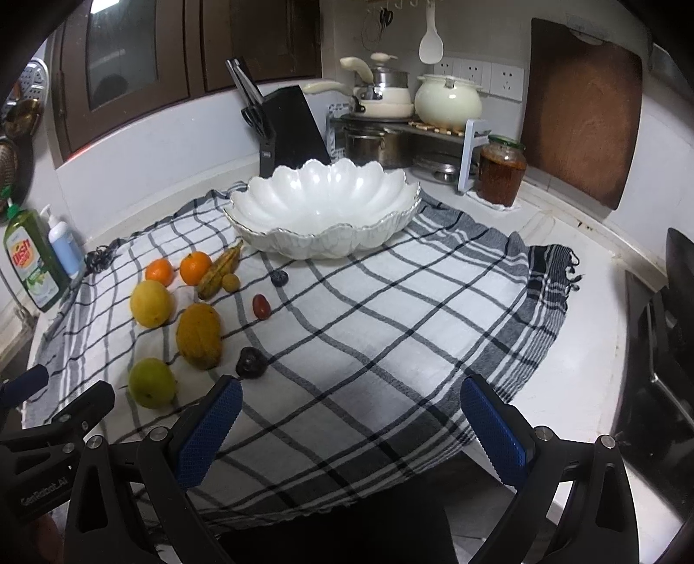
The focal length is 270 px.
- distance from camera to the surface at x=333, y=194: 465mm
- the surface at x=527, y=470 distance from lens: 51mm
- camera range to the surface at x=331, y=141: 652mm
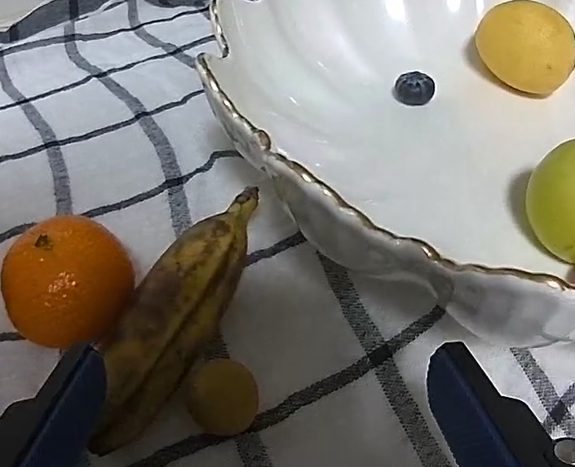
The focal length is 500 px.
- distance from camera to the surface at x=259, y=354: 166mm
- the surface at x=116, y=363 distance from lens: 135mm
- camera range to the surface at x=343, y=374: 161mm
